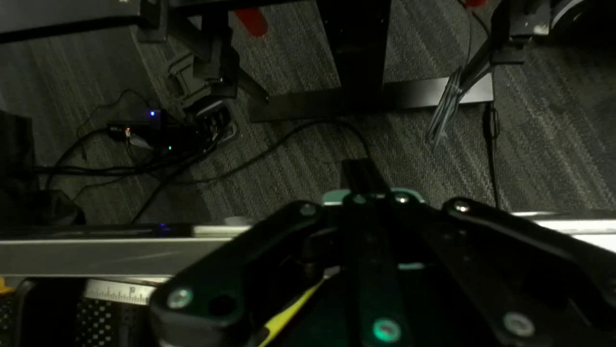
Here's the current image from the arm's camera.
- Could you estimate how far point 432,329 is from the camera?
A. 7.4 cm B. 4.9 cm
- A
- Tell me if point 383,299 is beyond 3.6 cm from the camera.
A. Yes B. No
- A
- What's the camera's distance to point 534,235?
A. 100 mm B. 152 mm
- A
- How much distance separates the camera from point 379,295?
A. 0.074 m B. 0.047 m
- A
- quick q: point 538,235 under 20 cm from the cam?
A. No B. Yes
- B
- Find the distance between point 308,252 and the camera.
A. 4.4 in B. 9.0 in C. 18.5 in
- A
